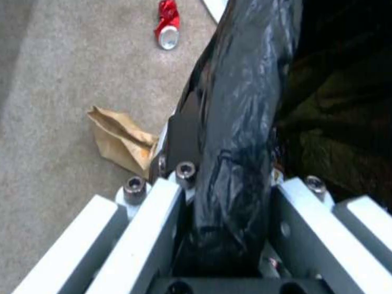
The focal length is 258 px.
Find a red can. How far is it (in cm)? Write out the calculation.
Location: (166, 22)
Edge pixels: (158, 23), (180, 24)
Apparent span = √((180 - 158)² + (24 - 23)²) = 22 px
Real span ≈ 6.0 cm
Distance = focal length × real span / apparent span = 258 × 6.0 / 22 = 70.4 cm
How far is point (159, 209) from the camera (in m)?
0.081
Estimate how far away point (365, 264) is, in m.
0.064
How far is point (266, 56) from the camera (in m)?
0.078
